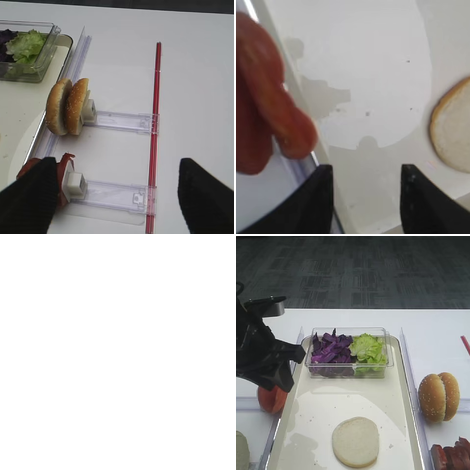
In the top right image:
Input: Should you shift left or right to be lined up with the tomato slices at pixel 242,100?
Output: Left!
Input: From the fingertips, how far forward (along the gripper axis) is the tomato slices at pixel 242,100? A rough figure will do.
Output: It's 4 cm.
